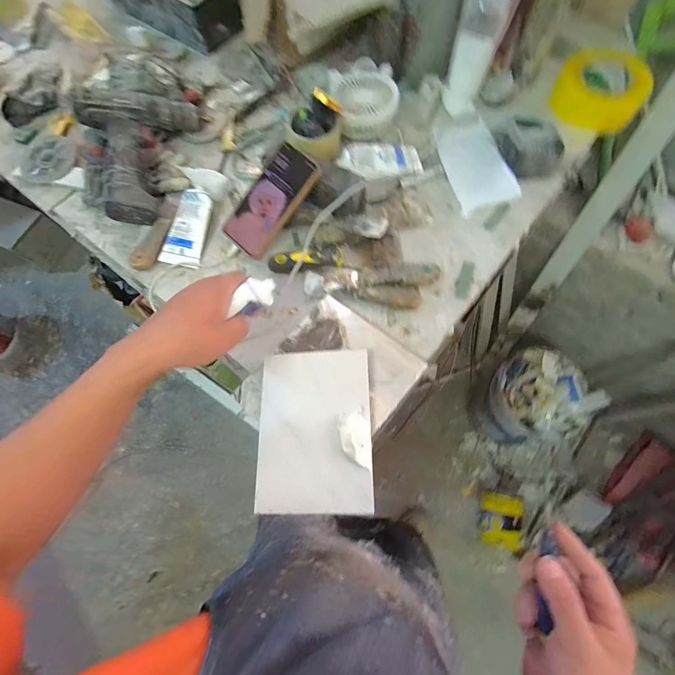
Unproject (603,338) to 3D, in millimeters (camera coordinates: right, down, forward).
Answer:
(882, 7, 1100)

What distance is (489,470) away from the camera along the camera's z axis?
4.373ft

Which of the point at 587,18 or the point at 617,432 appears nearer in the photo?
the point at 587,18

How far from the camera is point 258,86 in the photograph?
66.3 cm

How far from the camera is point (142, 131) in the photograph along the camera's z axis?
1.897 ft

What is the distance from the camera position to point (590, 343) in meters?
1.146

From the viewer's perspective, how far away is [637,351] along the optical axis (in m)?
1.042

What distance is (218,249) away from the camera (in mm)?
538

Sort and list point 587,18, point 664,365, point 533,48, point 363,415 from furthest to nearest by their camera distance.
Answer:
point 664,365
point 587,18
point 533,48
point 363,415

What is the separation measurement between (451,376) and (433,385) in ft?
0.280

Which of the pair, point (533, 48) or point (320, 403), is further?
point (533, 48)

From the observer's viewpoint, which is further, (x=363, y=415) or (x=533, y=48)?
(x=533, y=48)

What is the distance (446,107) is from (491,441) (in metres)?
1.193

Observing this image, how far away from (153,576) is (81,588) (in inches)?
9.98

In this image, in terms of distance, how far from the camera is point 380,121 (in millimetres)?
584

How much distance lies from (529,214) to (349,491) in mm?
480

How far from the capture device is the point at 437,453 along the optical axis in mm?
1368

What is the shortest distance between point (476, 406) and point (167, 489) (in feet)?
4.257

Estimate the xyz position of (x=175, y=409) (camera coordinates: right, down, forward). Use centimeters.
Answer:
(-69.0, 31.0, 145.0)

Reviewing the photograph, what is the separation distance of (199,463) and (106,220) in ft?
3.547

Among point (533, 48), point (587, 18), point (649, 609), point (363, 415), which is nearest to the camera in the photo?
point (363, 415)

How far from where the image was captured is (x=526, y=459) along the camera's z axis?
1.307 metres

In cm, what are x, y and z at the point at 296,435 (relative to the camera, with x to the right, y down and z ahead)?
(-4.9, 11.8, 40.2)
